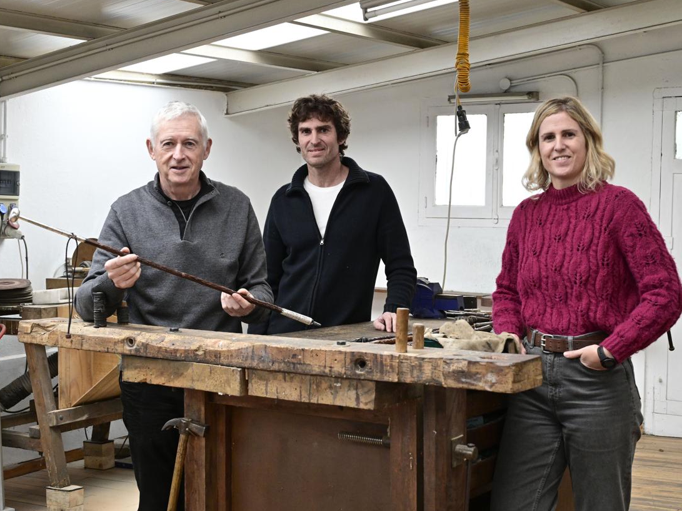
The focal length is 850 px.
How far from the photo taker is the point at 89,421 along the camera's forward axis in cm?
422

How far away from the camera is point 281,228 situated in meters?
3.41

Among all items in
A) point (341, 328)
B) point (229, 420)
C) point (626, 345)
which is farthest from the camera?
point (341, 328)

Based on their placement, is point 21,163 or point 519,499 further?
point 21,163

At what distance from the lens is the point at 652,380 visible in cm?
577

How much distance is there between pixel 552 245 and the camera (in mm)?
2297

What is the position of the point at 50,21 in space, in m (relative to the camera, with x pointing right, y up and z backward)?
(-1.66, 1.34, -4.89)

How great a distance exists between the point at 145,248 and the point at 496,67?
426 cm

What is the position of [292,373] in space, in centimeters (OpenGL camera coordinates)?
(-12, -30, -219)

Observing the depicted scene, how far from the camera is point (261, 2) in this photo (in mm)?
4146

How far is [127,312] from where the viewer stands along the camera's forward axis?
265cm

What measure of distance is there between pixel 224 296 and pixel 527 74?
420cm

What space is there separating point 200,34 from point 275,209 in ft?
4.92

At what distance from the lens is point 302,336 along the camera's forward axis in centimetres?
285

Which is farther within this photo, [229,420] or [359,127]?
[359,127]

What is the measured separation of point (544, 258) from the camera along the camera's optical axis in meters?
2.30

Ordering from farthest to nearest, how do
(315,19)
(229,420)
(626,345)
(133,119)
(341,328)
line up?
(133,119)
(315,19)
(341,328)
(229,420)
(626,345)

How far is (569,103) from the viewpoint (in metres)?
2.34

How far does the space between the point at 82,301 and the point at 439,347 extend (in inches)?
43.8

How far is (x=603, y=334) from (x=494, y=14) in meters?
3.63

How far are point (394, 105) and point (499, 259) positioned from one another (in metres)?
1.53

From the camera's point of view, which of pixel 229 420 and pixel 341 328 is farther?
pixel 341 328

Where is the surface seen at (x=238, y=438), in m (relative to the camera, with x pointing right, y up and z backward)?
(-0.30, -0.54, -2.51)
